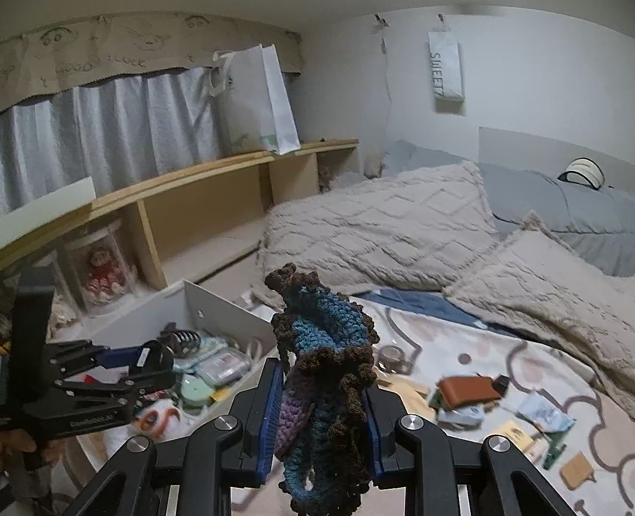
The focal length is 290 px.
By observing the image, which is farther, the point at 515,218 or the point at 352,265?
the point at 515,218

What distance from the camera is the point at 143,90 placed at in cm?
77.0

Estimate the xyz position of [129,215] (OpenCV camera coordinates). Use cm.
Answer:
(-47.3, -12.1, 63.3)

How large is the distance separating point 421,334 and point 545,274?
0.328 meters

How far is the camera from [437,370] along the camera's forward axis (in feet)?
1.419

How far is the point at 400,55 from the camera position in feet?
3.366

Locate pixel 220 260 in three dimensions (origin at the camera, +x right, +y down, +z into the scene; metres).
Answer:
(-0.283, 0.003, 0.832)

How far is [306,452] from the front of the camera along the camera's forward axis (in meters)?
0.090

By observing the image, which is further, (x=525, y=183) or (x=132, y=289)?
(x=525, y=183)

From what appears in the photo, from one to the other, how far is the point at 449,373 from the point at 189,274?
27.00 inches

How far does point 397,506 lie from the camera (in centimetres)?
23.7

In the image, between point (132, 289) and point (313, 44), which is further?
point (313, 44)

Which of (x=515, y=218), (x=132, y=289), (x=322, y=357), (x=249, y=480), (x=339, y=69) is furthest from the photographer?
(x=339, y=69)

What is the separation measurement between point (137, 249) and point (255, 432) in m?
0.773

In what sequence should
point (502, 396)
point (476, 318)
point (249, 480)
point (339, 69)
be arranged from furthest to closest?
point (339, 69) → point (476, 318) → point (502, 396) → point (249, 480)

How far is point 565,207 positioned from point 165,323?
105.8 centimetres

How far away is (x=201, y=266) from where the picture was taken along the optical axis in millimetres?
814

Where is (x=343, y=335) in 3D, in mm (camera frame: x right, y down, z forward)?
(10, 30, 113)

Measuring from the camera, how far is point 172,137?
2.967ft

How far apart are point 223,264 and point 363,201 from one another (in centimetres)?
43.5

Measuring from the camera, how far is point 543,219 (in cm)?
67.3

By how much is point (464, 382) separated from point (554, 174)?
1.002 m

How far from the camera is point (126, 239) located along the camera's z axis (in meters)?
0.659
